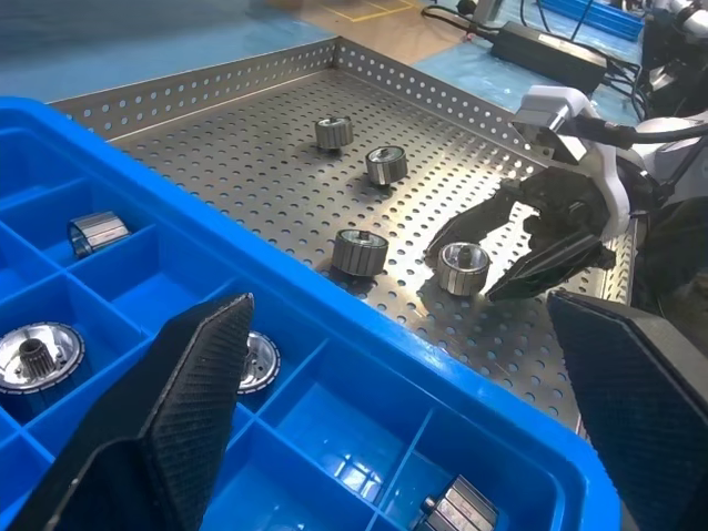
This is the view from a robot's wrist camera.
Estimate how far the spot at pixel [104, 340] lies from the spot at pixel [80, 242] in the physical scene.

Somewhere around 0.061 meters.

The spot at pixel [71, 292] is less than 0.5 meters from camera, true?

Yes

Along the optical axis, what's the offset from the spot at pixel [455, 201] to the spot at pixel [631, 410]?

-0.332 meters, approximately.

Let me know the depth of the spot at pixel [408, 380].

0.188 meters.

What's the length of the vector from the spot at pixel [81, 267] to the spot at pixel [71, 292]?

0.012 meters or so.

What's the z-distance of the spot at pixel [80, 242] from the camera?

Close to 0.225 meters.

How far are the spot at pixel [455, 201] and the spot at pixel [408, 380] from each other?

~0.252 meters

